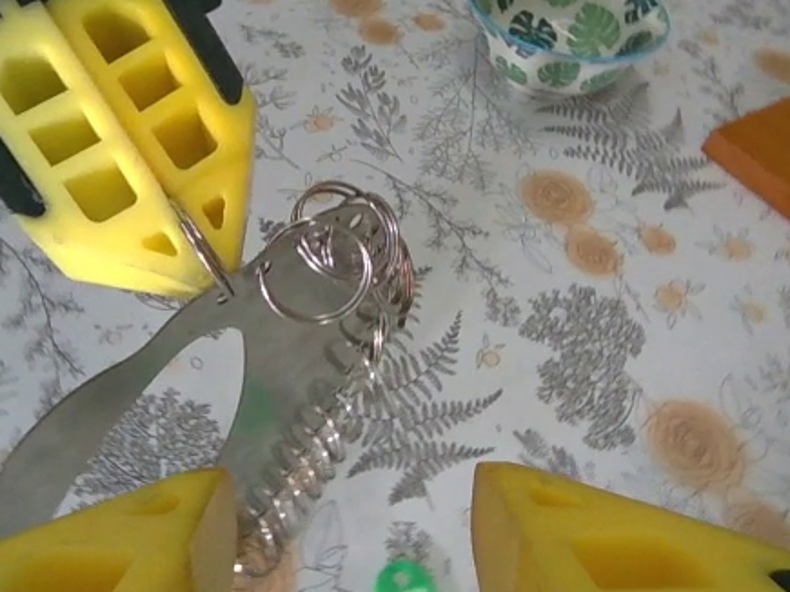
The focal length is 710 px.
how far till the fingertips are even with the green patterned bowl at (565, 20)
[millimetres]
422
Does the green patterned bowl at (565, 20) appear on the left or right relative to the tool tip?
right
